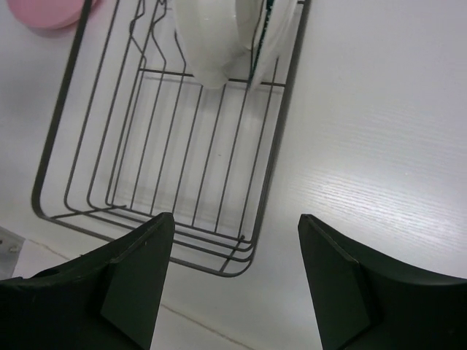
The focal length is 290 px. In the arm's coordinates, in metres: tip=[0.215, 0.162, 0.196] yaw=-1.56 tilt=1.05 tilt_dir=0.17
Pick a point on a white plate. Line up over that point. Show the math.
White plate: at (282, 11)
Going straight down, the gripper lands at: (283, 224)
Offset right in the image ~ 0.024 m
Offset up in the image ~ 0.173 m
Image right, in the arm's axes = (cos(yaw), sin(yaw)) = (cos(-1.56), sin(-1.56)) = (0.011, -1.000)
Image up, in the arm's axes = (-sin(yaw), cos(yaw)) = (1.000, 0.011)
Move = offset right * image right + offset up * image up = 0.024 * (0.011, -1.000) + 0.173 * (1.000, 0.011) = (0.173, -0.022) m
Goal = tip + move = (0.215, 0.162) + (0.173, -0.022) = (0.388, 0.140) m
Length of the move = sqrt(0.173**2 + (-0.022)**2) = 0.174 m
Lined up already (within 0.02 m)? 0.174 >= 0.02, so no
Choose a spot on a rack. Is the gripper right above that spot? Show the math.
Rack: at (144, 144)
Going straight down, the gripper lands at: (283, 224)
Offset right in the image ~ -0.187 m
Offset up in the image ~ 0.114 m
Image right, in the arm's axes = (cos(yaw), sin(yaw)) = (cos(-1.56), sin(-1.56)) = (0.011, -1.000)
Image up, in the arm's axes = (-sin(yaw), cos(yaw)) = (1.000, 0.011)
Move = offset right * image right + offset up * image up = -0.187 * (0.011, -1.000) + 0.114 * (1.000, 0.011) = (0.112, 0.188) m
Goal = tip + move = (0.215, 0.162) + (0.112, 0.188) = (0.327, 0.350) m
Length of the move = sqrt(0.112**2 + 0.188**2) = 0.219 m
Lined up (within 0.02 m)? 0.219 >= 0.02, so no
